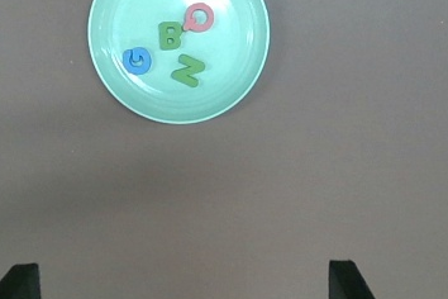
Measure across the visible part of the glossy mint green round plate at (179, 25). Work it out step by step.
Real size: about 19.6 cm
Edges: (89, 32), (268, 32)
Size in the image = 268 - 89 = 179 px
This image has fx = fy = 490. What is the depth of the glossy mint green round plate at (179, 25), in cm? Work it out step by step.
Distance from the camera = focal length * real size / size in the image = 490 * 19.6 / 179 = 53.7 cm
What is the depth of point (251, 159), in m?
0.57
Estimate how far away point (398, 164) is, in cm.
57.6
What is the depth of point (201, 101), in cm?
55.6
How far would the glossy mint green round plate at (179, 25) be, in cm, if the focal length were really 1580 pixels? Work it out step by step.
Distance from the camera = focal length * real size / size in the image = 1580 * 19.6 / 179 = 173.0 cm
